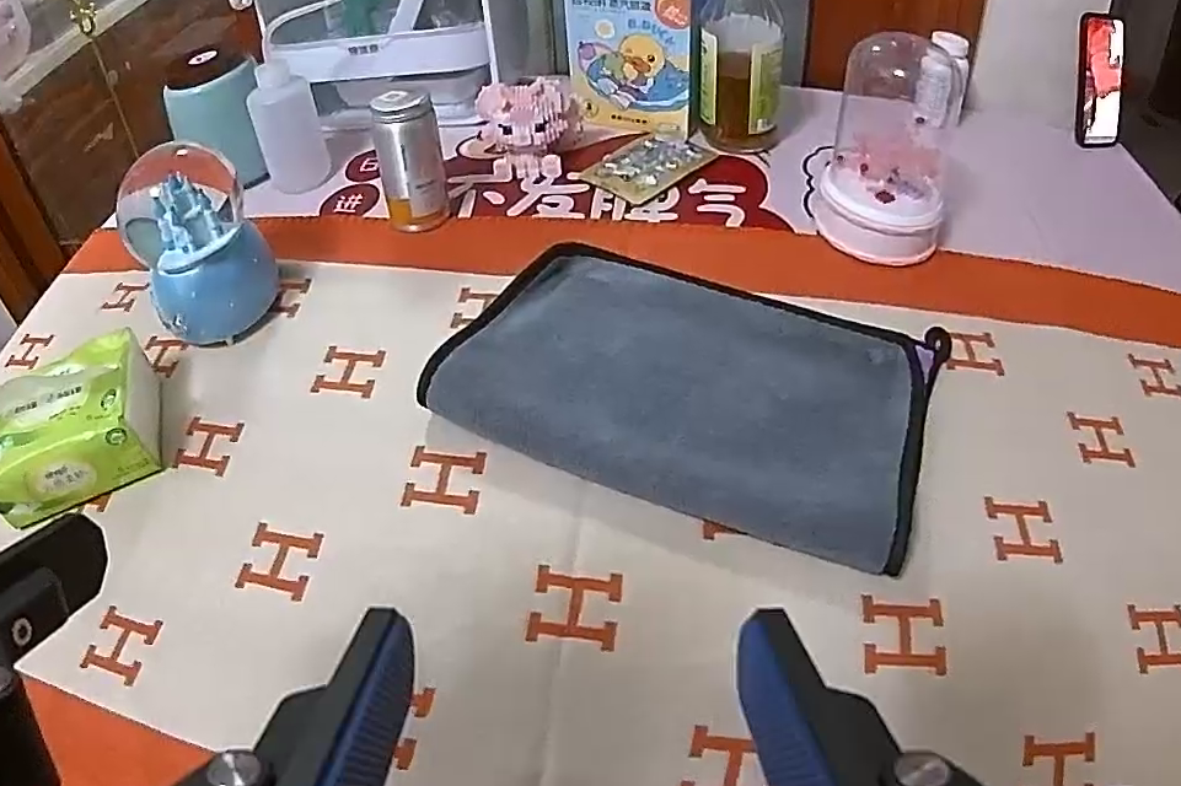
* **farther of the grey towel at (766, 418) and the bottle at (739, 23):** bottle
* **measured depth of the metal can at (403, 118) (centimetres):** 53
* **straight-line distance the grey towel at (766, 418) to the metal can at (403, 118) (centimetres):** 35
